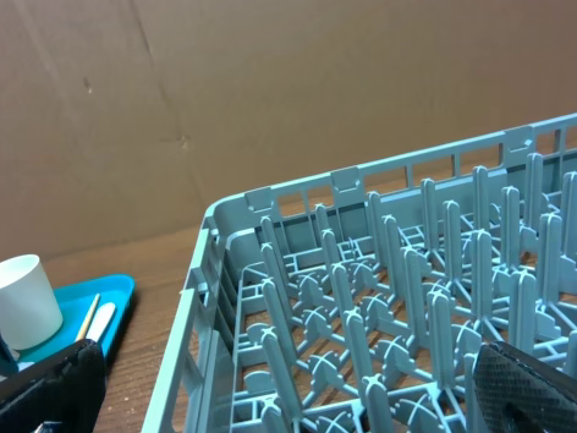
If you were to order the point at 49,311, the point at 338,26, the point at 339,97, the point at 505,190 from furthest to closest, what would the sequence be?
the point at 339,97
the point at 338,26
the point at 49,311
the point at 505,190

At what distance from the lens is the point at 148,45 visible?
1.738ft

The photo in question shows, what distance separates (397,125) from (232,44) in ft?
0.859

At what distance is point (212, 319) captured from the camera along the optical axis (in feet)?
1.007

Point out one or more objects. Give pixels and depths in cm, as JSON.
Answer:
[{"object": "grey dishwasher rack", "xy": [452, 279], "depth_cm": 35.5}, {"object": "cardboard wall", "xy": [270, 96], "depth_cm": 56.3}]

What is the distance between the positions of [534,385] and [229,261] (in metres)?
0.363

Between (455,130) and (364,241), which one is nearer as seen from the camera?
(364,241)

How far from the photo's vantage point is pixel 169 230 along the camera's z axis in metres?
0.652

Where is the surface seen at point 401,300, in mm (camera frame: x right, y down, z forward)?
(106, 78, 371)

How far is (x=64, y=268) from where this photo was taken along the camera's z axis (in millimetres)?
614

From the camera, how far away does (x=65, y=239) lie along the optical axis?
0.657 meters

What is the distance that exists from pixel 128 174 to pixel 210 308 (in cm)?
37.7

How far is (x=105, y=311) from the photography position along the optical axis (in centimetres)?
45.0

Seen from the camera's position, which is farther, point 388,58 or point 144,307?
point 388,58

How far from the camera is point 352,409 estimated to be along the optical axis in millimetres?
262

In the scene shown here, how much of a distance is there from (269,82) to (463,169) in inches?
11.17

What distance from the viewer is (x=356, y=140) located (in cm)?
59.5

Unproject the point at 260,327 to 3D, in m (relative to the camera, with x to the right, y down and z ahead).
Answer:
(-0.023, 0.095, 0.340)
